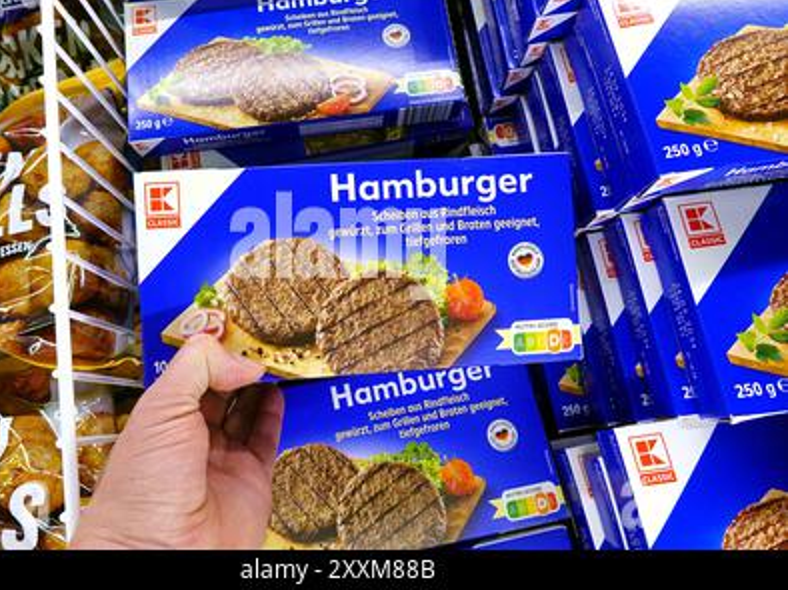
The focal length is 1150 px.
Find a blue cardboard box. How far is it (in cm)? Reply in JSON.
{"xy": [361, 255], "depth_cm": 54.3}
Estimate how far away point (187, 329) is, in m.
0.546
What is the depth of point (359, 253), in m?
0.543
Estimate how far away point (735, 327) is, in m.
0.538
